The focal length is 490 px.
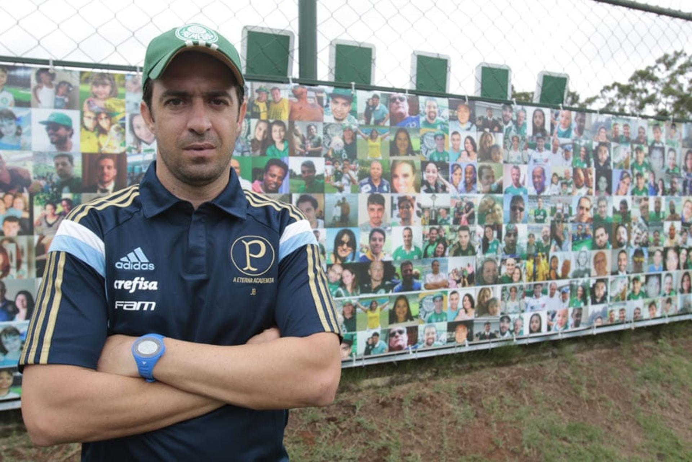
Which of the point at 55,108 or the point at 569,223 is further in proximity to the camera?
the point at 569,223

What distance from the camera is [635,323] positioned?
352 centimetres

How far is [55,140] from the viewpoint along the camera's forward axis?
214 centimetres

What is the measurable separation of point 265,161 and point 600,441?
7.44 feet

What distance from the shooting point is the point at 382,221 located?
2682 millimetres

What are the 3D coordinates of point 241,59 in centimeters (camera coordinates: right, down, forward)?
(-51, -83, 241)

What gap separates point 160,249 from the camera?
1.27 meters

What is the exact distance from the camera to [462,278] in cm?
291

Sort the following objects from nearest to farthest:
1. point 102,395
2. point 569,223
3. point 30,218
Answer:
1. point 102,395
2. point 30,218
3. point 569,223

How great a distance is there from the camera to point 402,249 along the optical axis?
2738 mm

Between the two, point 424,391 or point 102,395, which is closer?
point 102,395

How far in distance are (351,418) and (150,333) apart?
1.51 m

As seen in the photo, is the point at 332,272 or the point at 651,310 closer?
the point at 332,272

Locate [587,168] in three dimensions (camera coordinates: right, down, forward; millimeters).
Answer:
(1599, -412, 3279)

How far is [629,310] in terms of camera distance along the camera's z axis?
3.48 metres

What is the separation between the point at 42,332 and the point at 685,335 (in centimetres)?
421

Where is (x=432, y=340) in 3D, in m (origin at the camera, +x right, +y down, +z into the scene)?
(0.50, 0.63, 2.85)

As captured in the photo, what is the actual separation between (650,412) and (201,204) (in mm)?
2936

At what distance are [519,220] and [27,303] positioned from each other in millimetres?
2636

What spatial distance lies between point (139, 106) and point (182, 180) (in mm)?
1128

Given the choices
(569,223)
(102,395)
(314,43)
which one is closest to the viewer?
(102,395)

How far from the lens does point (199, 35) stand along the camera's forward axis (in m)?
1.29

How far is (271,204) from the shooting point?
147 centimetres
